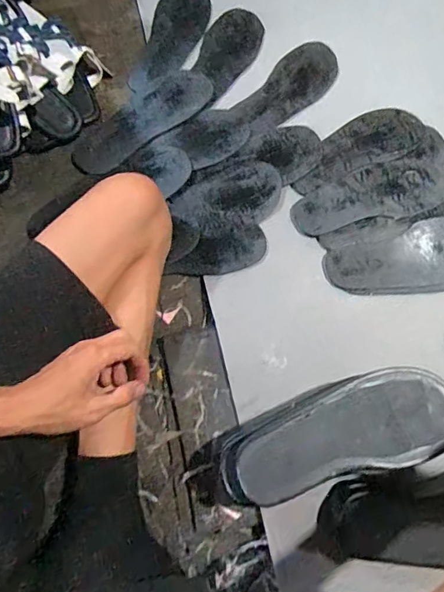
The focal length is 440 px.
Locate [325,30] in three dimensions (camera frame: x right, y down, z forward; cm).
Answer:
(22.6, -57.7, 86.1)

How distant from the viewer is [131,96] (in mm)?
723

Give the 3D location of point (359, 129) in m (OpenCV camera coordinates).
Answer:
(0.234, -0.282, 0.694)

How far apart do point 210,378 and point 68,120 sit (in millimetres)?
458

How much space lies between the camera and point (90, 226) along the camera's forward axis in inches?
21.58

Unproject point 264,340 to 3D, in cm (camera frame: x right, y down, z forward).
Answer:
(6.0, 5.5, 61.7)

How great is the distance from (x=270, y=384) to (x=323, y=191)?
305 millimetres

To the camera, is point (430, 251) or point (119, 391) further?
point (430, 251)

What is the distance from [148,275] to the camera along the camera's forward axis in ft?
1.893

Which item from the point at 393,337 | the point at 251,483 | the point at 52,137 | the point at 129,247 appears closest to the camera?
the point at 251,483

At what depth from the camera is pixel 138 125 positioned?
720mm

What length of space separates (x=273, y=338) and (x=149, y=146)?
36.5 centimetres

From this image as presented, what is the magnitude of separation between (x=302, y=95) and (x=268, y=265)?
0.310 meters

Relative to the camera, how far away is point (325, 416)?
50.5cm

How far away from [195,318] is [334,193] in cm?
29.0

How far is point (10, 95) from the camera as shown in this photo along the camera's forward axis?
0.568 metres

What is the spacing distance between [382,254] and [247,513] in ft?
1.281

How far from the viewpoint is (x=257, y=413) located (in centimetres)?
59.5

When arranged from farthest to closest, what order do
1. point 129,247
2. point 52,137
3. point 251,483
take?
point 52,137 → point 129,247 → point 251,483

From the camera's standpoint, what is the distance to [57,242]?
21.32 inches

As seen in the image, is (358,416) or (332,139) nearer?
(358,416)

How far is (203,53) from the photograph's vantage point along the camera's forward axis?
0.726 m
